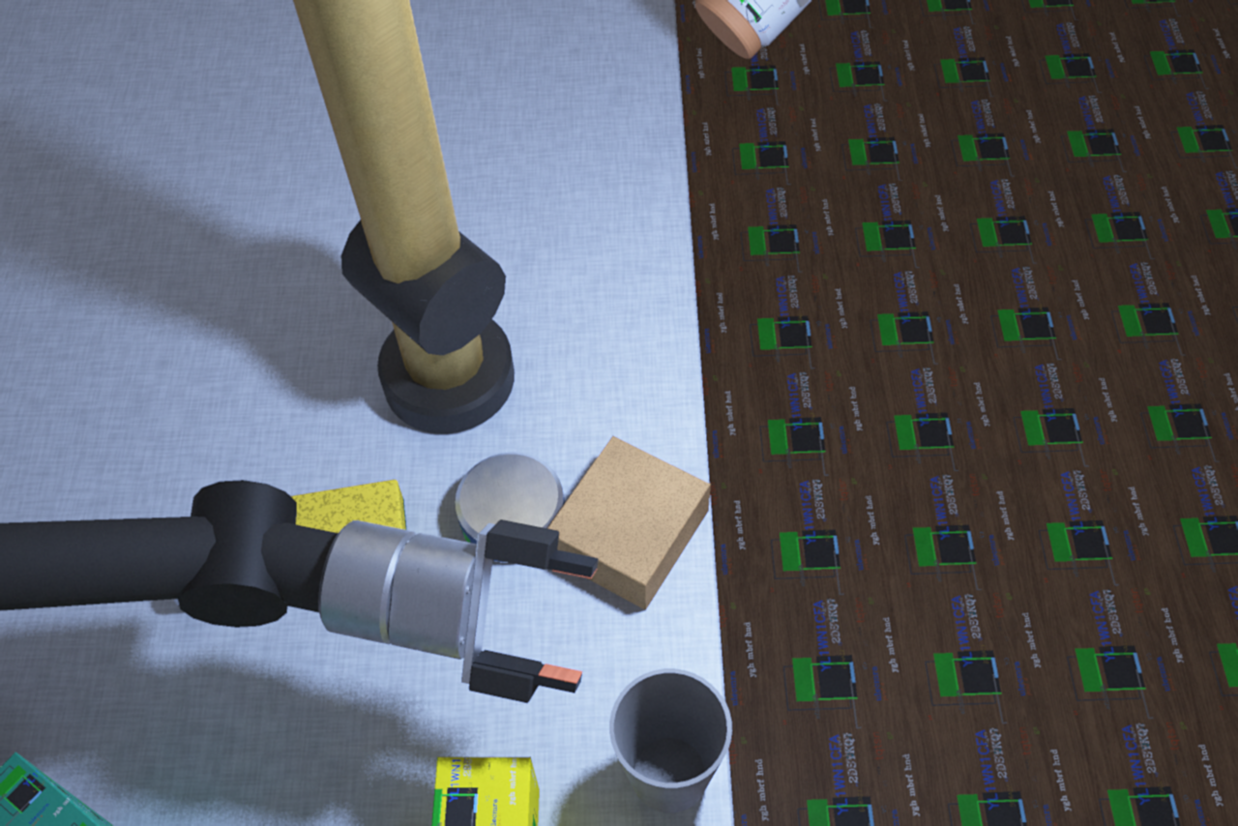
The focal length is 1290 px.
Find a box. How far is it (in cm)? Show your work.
Location: (632, 519)
Opposite edges: (590, 580), (665, 461)
Apparent span = sqrt((665 - 590)^2 + (580 - 461)^2) = 141 px
Actual span: about 10.8 cm
Distance from the camera = focal length * actual span / apparent span = 1290 * 10.8 / 141 = 98.8 cm
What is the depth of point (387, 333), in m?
1.138
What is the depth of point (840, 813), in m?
1.691
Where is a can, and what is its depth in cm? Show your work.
Location: (508, 493)
Opposite edges: (455, 506), (560, 482)
Apparent span = sqrt((560 - 455)^2 + (506 - 482)^2) = 108 px
Actual span: about 8.3 cm
Distance from the camera = focal length * actual span / apparent span = 1290 * 8.3 / 108 = 99.1 cm
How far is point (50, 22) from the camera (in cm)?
137.1
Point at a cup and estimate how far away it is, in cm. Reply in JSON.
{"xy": [670, 736], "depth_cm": 93.0}
